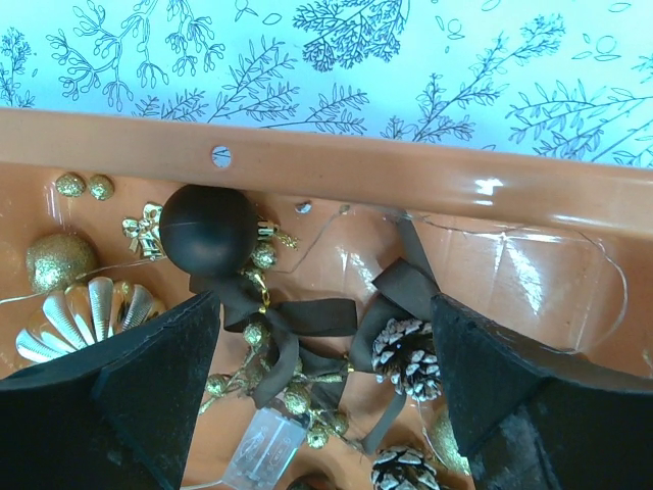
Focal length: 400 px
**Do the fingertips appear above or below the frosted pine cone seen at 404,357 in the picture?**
In the picture, the fingertips are above the frosted pine cone seen at 404,357.

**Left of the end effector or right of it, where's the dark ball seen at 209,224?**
Left, I think.

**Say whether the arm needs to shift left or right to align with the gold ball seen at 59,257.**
Hmm, left.

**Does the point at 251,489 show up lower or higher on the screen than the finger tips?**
The point at 251,489 is lower in the image.

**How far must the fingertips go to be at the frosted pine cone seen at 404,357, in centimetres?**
approx 6.9 centimetres

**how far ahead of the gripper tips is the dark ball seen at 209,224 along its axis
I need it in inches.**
Around 1.6 inches forward.

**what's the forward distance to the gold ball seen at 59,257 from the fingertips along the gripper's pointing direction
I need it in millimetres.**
55 millimetres or so.

